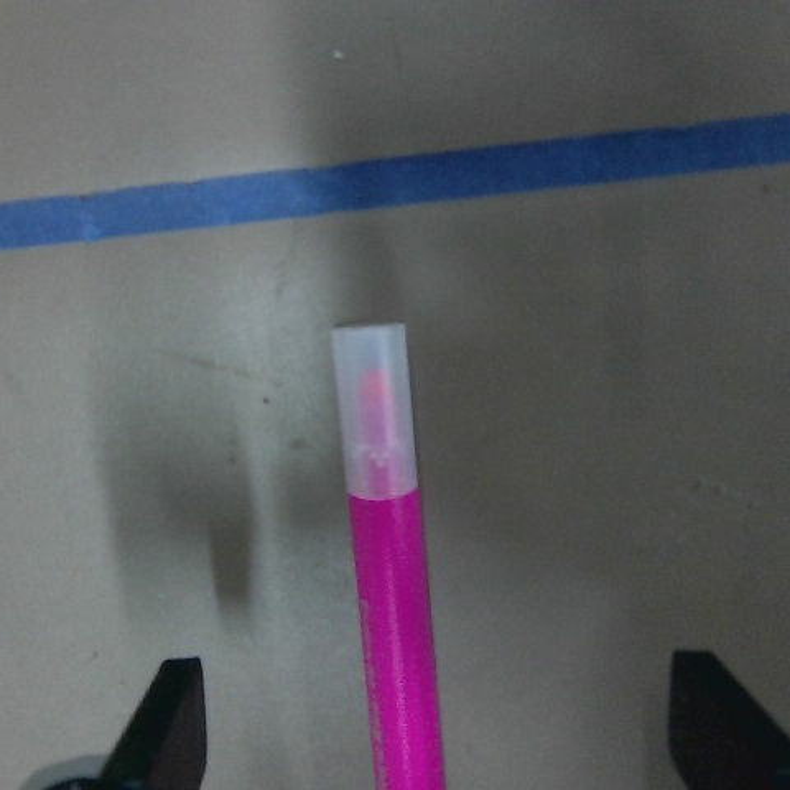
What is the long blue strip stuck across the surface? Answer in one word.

Tape

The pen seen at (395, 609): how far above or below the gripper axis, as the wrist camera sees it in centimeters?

0.9 up

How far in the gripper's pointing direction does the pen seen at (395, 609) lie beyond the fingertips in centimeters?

1.2

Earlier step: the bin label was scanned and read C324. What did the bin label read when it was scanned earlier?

C324

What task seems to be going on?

The gripper seems to be lined up to pick up the pink marker.

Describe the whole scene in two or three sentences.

A bright pink marker with a translucent cap lies on a dull grey surface, running off the bottom of the view. A strip of blue tape crosses the surface above it. Dark gripper fingers show at the lower left and lower right corners.

